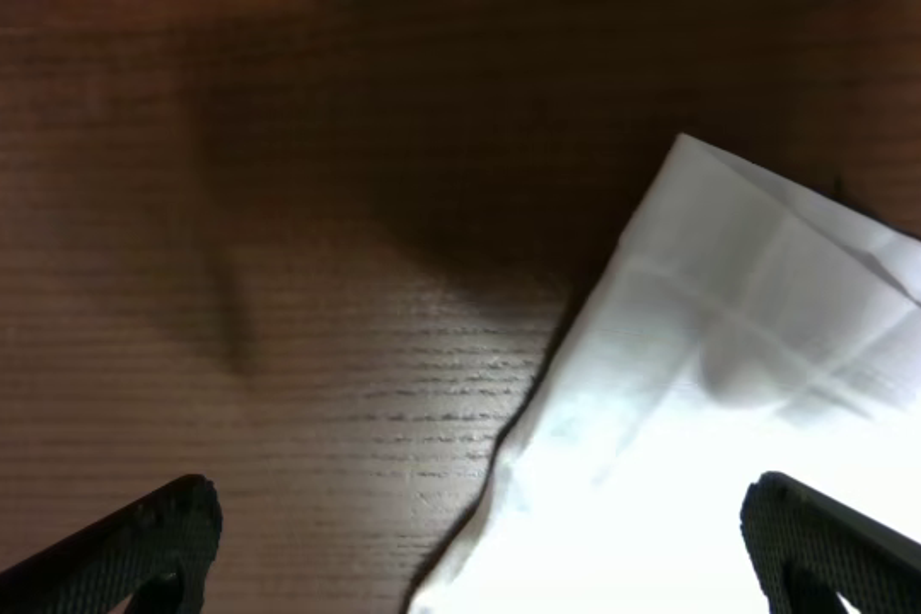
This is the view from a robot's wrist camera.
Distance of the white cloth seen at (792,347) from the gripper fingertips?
7.0 centimetres.
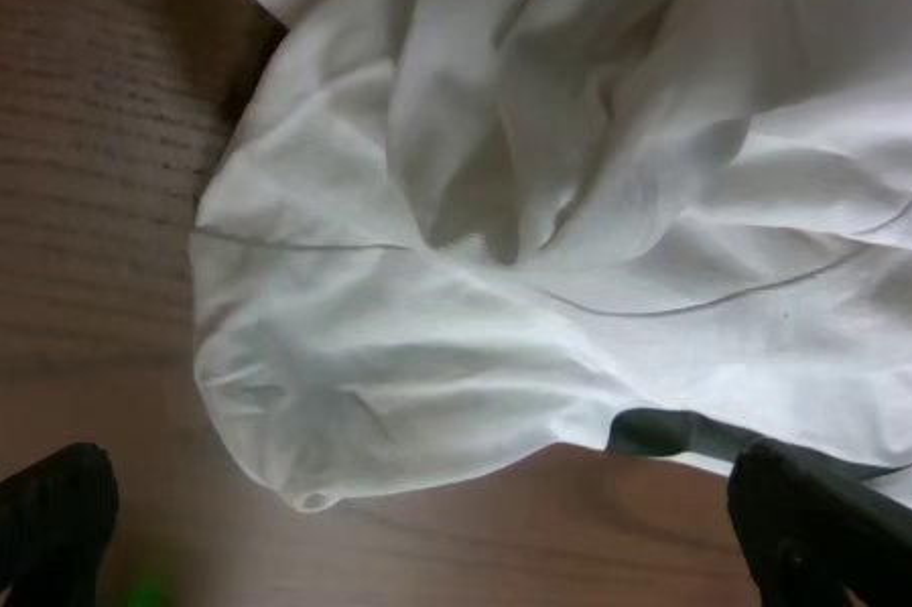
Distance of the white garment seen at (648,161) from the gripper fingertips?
5.4 centimetres.
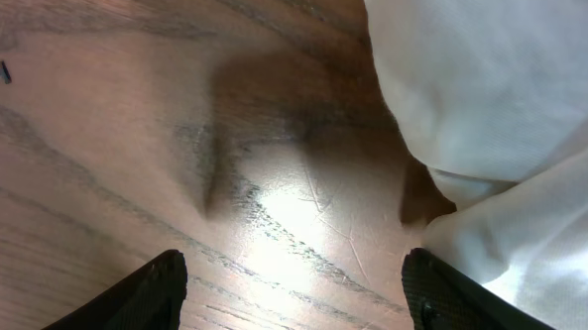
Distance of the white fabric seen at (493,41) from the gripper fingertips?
8.3 centimetres.
